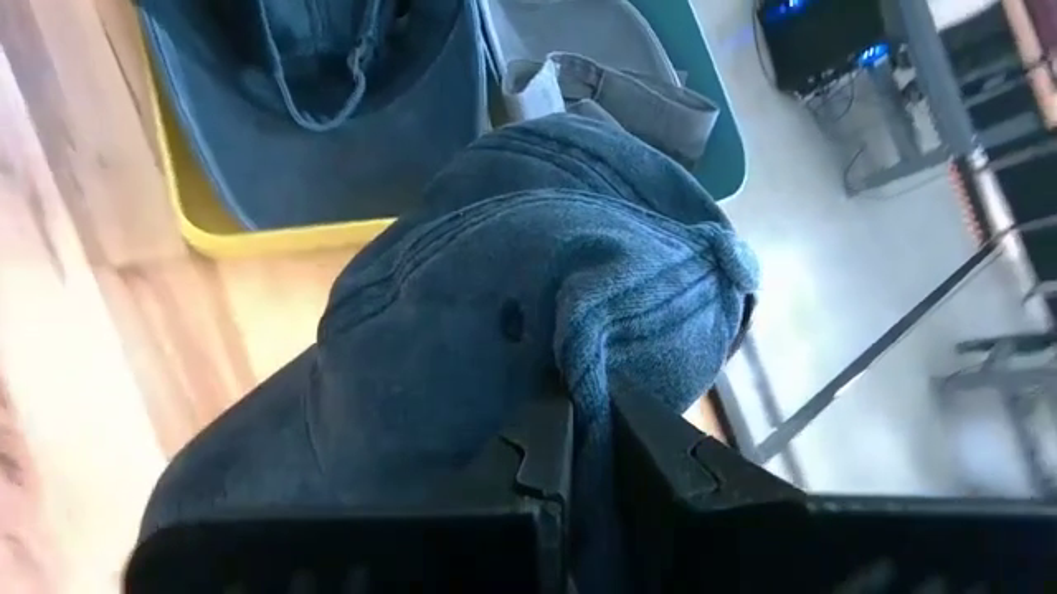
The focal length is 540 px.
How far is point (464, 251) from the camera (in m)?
0.121
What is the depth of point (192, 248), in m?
0.298
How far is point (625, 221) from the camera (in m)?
0.119
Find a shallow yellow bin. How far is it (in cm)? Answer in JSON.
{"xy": [203, 207], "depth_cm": 27.7}
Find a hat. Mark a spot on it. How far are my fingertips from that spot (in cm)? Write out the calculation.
Where the fingertips would meet: at (588, 388), depth ≈ 10.9 cm
Hat: at (324, 89), depth ≈ 31.3 cm
Forward = object depth - fingertip depth = 31.3 - 10.9 = 20.4 cm
Right of the fingertips ≈ -13.6 cm
Down from the fingertips ≈ -14.1 cm
Straight-line distance = sqrt(forward^2 + right^2 + down^2) = sqrt(20.4^2 + (-13.6)^2 + (-14.1)^2) = 28.3 cm
